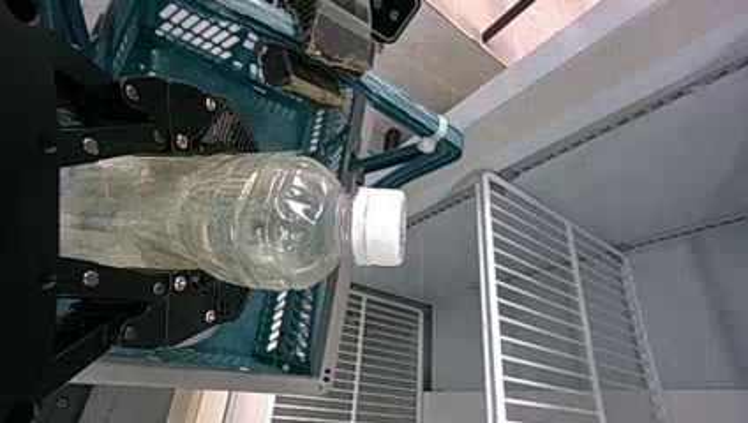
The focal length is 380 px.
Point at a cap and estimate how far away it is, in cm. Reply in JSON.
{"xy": [380, 228], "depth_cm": 13.8}
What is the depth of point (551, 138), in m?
0.375
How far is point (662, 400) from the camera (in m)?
0.481
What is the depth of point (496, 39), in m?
1.174
